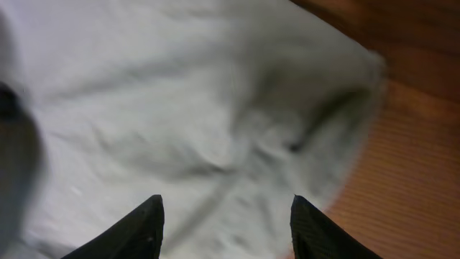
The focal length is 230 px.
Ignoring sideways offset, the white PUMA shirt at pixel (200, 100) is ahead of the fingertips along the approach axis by 10.9 centimetres.
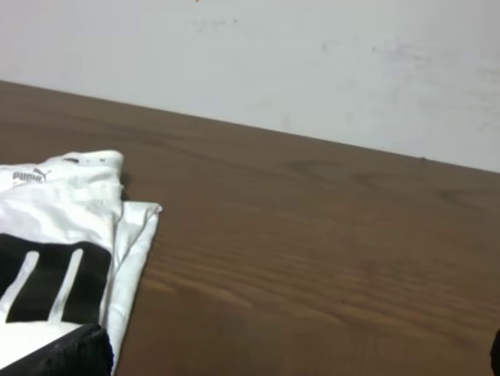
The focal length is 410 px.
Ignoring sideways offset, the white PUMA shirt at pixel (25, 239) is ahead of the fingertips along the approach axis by 18.9 centimetres.
